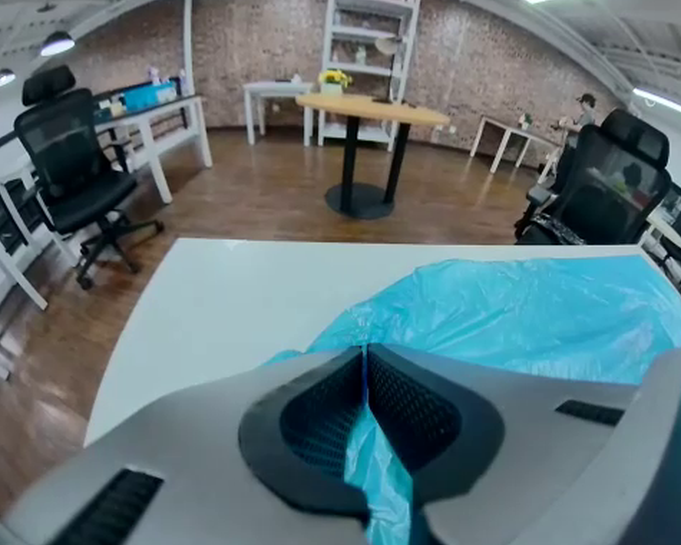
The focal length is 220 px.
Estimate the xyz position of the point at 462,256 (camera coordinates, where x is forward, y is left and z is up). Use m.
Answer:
(0.184, -0.114, 0.013)

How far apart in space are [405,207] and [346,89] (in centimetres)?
227.1

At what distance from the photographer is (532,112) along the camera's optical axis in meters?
2.318

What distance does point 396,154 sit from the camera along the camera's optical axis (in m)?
1.344

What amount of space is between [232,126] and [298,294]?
156.12 inches

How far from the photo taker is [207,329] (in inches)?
4.97

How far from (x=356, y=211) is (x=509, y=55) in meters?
3.804

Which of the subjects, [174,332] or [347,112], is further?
[347,112]

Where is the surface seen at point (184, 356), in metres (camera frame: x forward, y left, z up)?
(0.114, 0.092, -0.052)

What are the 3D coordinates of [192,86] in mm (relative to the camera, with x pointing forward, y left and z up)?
(2202, 2345, 2653)

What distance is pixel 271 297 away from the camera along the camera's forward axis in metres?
0.145

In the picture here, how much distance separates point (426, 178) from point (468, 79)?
2129 millimetres

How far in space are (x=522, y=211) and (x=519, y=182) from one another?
1.125 metres

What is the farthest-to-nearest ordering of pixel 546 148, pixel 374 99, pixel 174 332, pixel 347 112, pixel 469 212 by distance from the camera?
pixel 546 148, pixel 469 212, pixel 374 99, pixel 347 112, pixel 174 332

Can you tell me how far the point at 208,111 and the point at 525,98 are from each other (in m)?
5.420

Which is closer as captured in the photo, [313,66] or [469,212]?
[469,212]

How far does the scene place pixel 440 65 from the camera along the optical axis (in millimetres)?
2046

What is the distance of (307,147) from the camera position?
96.21 inches

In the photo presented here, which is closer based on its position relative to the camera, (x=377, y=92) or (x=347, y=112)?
(x=347, y=112)

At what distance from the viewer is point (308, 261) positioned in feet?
0.551

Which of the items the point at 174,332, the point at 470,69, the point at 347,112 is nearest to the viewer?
the point at 174,332

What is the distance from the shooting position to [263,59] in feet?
6.854

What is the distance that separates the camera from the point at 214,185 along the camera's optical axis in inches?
66.96
